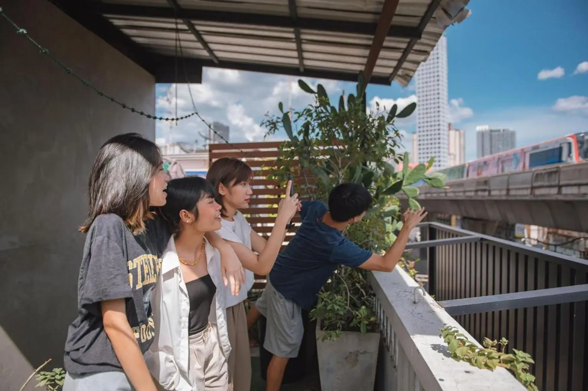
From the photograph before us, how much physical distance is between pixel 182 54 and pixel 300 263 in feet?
12.3

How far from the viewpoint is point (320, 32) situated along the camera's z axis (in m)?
3.68

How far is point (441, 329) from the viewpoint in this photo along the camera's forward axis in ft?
4.92

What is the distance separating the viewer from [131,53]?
469 cm

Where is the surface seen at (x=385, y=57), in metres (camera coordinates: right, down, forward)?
(0.99, -1.49, 4.11)

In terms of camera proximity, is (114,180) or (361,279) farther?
(361,279)

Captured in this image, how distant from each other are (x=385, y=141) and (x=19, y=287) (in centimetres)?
305

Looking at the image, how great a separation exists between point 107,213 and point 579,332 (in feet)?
8.37

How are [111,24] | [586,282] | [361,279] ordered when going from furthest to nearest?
[111,24]
[361,279]
[586,282]

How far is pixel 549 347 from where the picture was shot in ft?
7.82

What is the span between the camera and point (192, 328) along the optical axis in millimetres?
1590

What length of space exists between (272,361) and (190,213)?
137 centimetres

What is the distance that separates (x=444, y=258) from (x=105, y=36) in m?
4.42

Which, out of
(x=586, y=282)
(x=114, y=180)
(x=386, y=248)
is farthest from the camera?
(x=386, y=248)

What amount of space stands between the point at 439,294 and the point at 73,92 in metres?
4.38

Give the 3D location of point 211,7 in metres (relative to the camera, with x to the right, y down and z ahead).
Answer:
(-0.75, -1.71, 3.47)

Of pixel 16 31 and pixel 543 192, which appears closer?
pixel 16 31

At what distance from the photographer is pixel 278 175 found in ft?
12.1

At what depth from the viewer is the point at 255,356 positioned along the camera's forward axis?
11.5ft

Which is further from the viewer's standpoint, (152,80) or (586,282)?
(152,80)

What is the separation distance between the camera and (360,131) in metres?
3.37

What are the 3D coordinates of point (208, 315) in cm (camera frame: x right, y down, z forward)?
(-37, 53, 167)

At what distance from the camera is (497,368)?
1199mm
